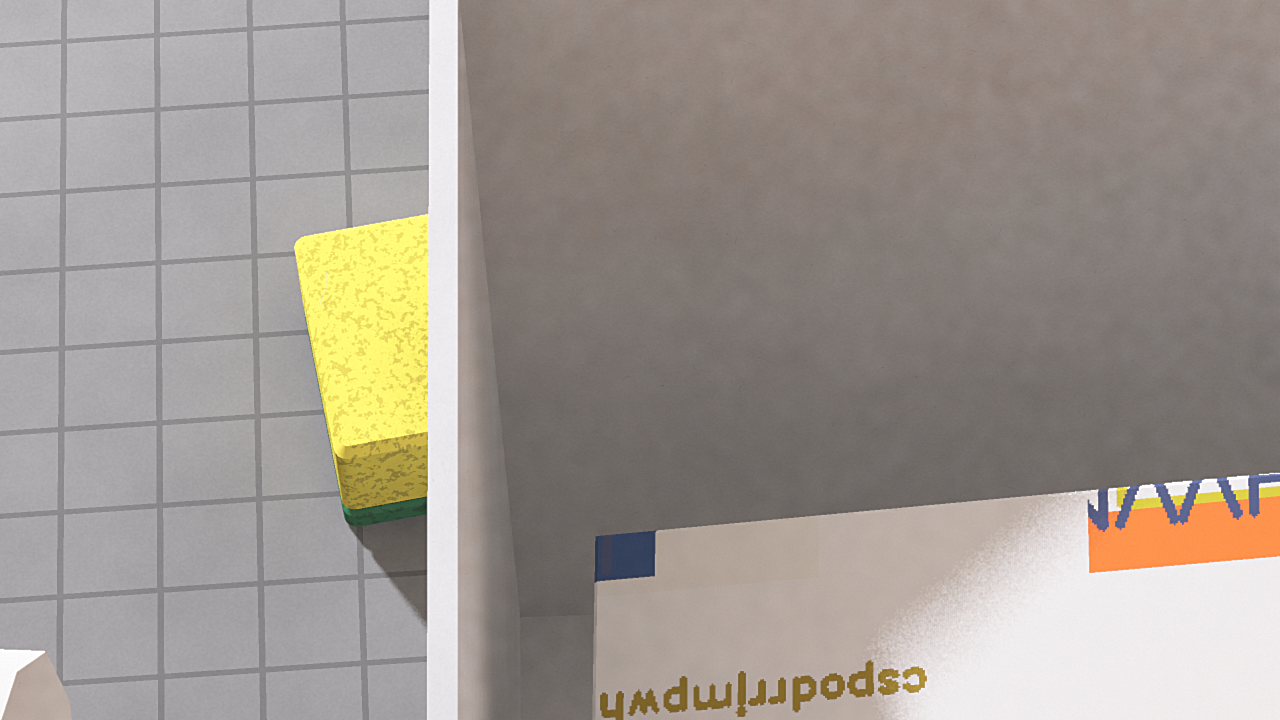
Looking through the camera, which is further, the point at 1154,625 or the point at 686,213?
the point at 686,213

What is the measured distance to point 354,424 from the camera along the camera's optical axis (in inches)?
41.52

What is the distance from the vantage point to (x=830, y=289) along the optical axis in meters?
0.960

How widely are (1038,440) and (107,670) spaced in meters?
0.206

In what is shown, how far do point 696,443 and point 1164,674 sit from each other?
171mm

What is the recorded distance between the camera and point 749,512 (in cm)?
102.6

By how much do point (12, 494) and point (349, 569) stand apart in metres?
0.077

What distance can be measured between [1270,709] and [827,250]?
14.7 cm

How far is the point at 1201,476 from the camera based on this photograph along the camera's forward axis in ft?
3.340

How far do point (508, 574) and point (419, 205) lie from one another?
0.142 m

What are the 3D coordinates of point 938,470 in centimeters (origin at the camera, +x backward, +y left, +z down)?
(-101.4, -6.1, 2.2)

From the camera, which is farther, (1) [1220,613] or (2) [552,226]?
(2) [552,226]

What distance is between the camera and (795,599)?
34.73 inches

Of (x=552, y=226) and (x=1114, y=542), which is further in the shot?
(x=552, y=226)

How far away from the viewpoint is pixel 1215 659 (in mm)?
855

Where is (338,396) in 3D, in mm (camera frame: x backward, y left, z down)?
(-1059, 64, 8)

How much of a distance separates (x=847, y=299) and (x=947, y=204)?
0.035 metres

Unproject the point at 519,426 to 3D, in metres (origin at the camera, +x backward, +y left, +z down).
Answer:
(-0.997, 0.024, 0.013)

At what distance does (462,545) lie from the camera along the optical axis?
2.718 ft

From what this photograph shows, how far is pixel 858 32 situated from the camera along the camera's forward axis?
0.894 metres

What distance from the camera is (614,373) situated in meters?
0.982
